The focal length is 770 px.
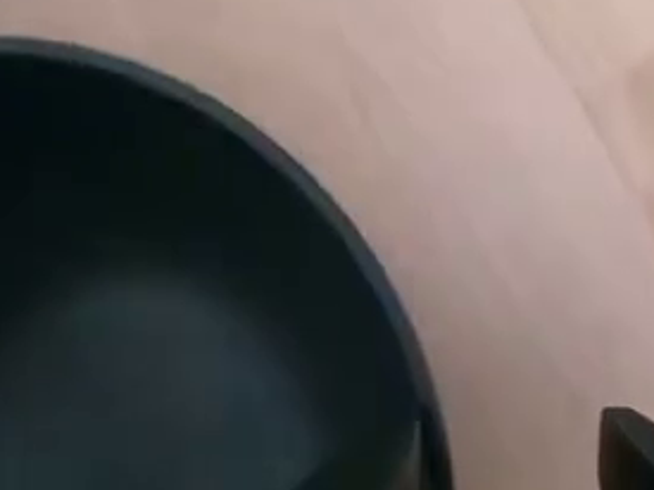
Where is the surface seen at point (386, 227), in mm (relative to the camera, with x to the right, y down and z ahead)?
(15, -4, 183)

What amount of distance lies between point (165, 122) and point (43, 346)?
2.20 inches

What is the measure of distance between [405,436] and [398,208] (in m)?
0.098

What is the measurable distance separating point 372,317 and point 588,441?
65 millimetres

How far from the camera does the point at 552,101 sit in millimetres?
178

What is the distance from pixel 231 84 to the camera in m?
0.198

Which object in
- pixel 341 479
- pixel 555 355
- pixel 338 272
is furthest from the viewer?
pixel 555 355

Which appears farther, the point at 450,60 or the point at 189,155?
the point at 450,60

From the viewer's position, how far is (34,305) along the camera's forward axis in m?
0.166

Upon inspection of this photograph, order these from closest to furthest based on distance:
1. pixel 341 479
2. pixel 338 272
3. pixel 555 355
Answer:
pixel 341 479, pixel 338 272, pixel 555 355

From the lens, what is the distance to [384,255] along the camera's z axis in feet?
0.598

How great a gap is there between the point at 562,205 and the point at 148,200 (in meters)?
0.090

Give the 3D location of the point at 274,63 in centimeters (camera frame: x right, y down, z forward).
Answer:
(-1.2, -4.4, 19.6)

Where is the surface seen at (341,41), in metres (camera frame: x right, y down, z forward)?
(0.004, -0.049, 0.193)

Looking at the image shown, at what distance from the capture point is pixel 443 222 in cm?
18.0

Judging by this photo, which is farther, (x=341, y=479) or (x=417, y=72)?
(x=417, y=72)

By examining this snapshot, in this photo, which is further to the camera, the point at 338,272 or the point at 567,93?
the point at 567,93

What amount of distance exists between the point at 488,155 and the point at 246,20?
69 mm

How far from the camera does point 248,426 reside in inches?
6.15

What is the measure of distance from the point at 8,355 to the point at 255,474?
0.183 ft

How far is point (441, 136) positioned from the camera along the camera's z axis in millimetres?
183

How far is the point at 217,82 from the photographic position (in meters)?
0.199

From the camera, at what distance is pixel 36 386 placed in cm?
16.5
